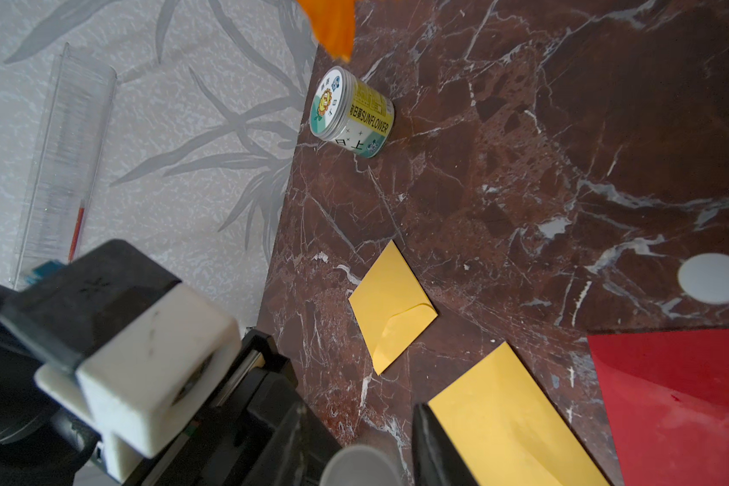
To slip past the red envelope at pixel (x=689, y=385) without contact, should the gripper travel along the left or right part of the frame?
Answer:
left
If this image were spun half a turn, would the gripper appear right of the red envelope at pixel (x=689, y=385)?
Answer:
yes
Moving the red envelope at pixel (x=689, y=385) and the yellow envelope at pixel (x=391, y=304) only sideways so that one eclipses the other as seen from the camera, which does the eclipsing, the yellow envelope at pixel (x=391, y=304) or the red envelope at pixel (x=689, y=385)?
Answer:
the red envelope
